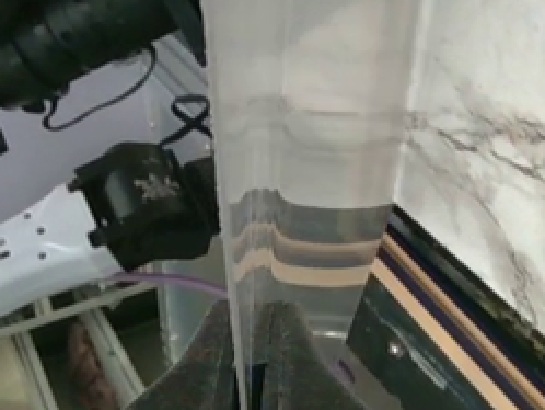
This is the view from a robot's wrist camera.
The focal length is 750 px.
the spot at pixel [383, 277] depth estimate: 465 mm
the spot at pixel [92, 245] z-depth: 525 mm
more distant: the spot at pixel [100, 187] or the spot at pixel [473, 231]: The spot at pixel [100, 187]
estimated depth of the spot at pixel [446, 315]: 430 mm
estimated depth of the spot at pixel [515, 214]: 370 mm
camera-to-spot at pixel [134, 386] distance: 2894 mm
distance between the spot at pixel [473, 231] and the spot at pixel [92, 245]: 265 mm
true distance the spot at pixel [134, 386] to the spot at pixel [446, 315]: 2622 mm
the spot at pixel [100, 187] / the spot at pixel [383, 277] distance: 216 mm
